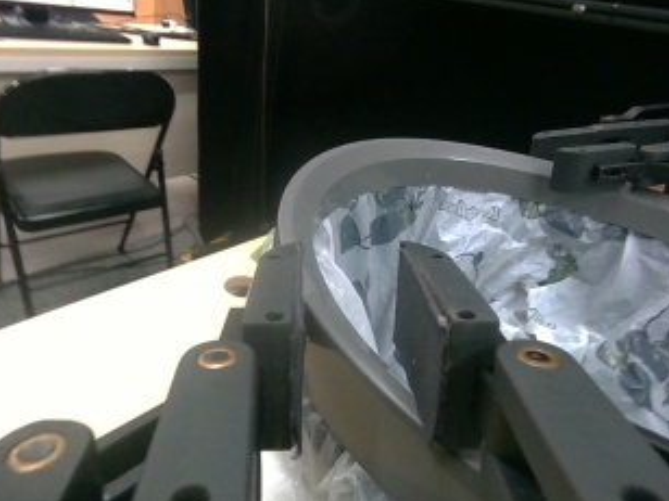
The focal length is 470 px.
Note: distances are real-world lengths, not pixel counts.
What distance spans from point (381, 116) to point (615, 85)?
63.7 centimetres

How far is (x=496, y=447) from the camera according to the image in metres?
0.07

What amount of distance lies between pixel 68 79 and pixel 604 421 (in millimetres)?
1213

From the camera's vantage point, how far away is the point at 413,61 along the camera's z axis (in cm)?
137.1

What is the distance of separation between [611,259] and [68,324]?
50.0cm

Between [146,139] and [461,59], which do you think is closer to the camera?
[461,59]

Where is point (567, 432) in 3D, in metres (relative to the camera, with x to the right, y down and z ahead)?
(0.027, 0.022, 0.057)

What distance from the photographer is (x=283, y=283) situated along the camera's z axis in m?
0.09

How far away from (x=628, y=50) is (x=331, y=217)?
111.4 centimetres

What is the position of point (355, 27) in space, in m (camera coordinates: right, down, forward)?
(0.061, -0.698, 1.475)

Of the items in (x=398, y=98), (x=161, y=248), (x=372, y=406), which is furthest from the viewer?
(x=161, y=248)

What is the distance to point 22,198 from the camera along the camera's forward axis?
3.843 ft

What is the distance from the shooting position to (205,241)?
5.806ft

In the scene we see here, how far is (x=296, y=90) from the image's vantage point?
5.446 ft

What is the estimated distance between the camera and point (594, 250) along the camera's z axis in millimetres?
268

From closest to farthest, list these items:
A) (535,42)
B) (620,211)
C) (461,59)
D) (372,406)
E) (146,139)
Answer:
(372,406) < (620,211) < (535,42) < (461,59) < (146,139)

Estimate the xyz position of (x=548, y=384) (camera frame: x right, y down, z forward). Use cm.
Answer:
(2.9, 1.8, 6.5)

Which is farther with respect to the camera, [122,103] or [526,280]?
[122,103]

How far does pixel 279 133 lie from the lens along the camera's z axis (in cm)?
176.0

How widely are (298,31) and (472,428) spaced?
1.69 metres

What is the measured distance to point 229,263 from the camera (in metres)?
0.66

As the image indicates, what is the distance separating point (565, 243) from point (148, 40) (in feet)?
5.96

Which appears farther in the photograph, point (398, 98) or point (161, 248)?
point (161, 248)
